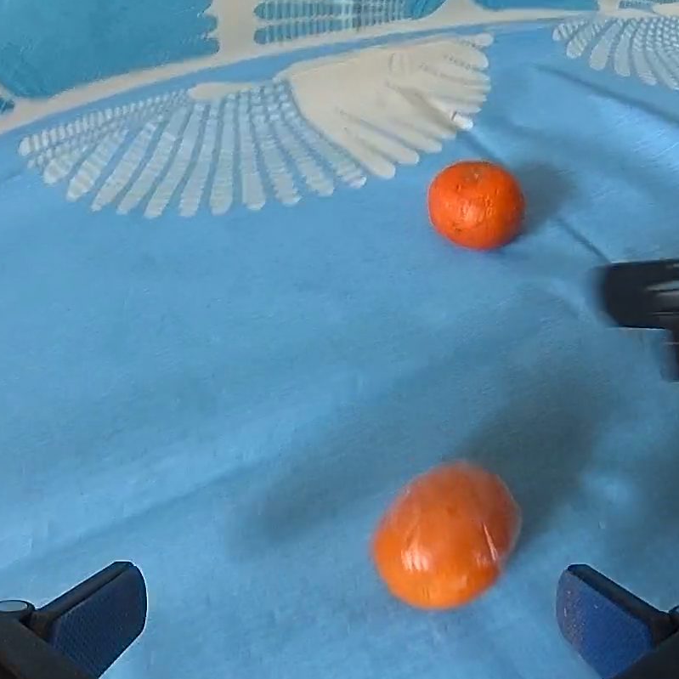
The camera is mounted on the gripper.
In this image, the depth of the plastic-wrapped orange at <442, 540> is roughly 14.9 cm.
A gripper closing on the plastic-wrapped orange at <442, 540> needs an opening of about 3.2 cm.
